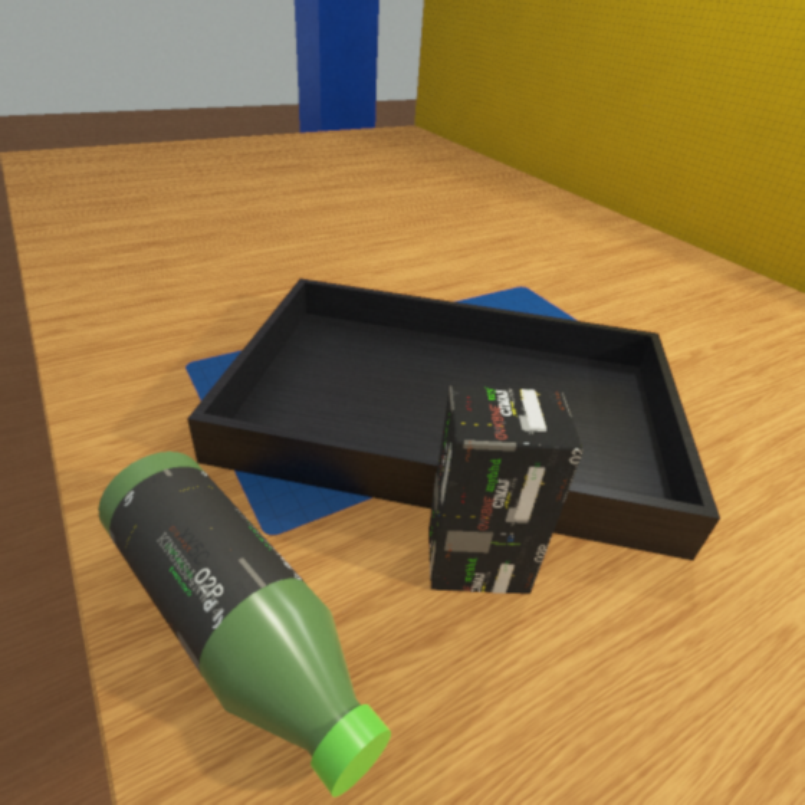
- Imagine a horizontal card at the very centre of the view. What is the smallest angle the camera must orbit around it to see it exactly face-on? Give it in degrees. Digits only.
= 52
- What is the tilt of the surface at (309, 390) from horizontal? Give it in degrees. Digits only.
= 0
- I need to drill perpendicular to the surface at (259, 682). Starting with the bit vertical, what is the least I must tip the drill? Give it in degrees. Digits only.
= 46
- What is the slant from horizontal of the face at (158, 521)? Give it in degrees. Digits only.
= 23
